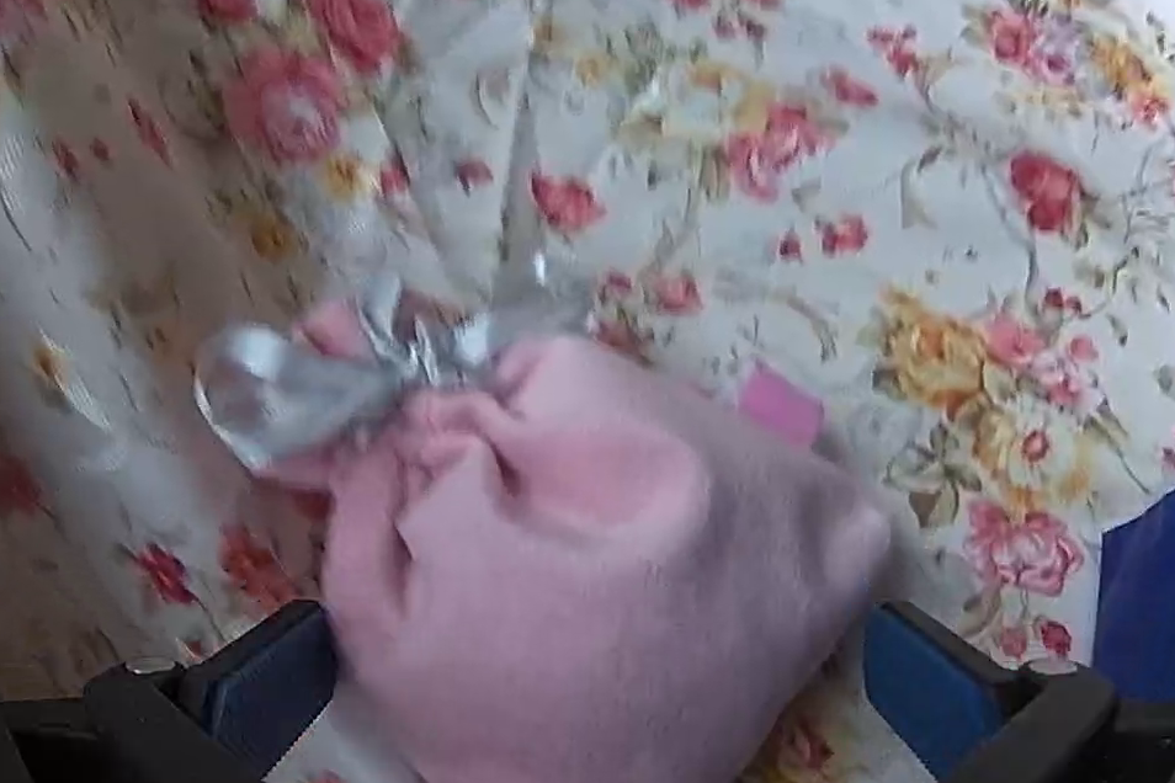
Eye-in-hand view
Measured across, the pink pouch comes to 3.0 in.
The photo places the pink pouch at a depth of 4.8 in.
